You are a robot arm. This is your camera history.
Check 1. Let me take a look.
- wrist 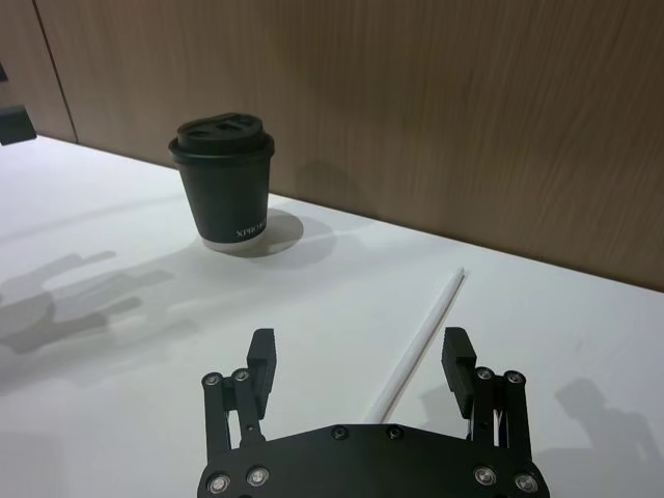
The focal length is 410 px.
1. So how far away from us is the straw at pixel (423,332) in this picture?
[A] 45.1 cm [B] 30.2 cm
[B] 30.2 cm
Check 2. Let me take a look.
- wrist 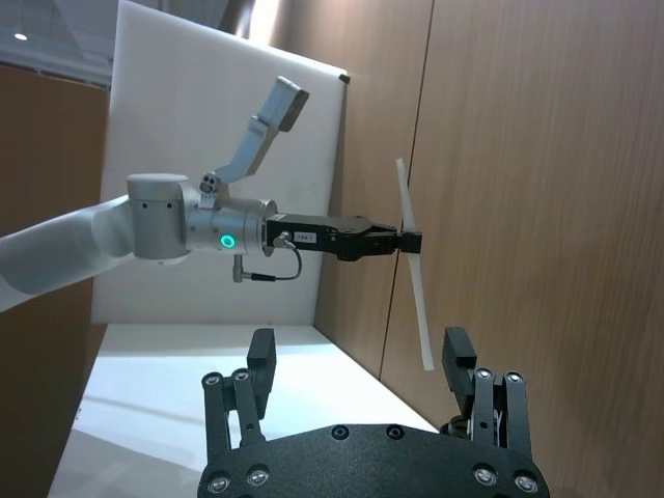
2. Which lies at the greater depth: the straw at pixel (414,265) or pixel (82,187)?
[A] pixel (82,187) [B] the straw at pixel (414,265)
[A] pixel (82,187)
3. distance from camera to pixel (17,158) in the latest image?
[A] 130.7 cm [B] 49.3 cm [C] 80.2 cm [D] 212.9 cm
[C] 80.2 cm
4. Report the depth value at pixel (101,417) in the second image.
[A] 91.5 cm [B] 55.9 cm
[B] 55.9 cm
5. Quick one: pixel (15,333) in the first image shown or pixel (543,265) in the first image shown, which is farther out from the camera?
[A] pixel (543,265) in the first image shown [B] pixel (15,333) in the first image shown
[A] pixel (543,265) in the first image shown
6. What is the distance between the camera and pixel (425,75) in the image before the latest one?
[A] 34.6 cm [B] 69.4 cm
[A] 34.6 cm
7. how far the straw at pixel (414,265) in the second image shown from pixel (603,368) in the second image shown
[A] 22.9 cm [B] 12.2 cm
[A] 22.9 cm
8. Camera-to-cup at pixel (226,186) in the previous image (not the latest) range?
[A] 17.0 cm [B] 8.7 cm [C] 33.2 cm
[C] 33.2 cm
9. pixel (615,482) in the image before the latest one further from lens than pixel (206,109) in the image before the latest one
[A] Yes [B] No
[B] No
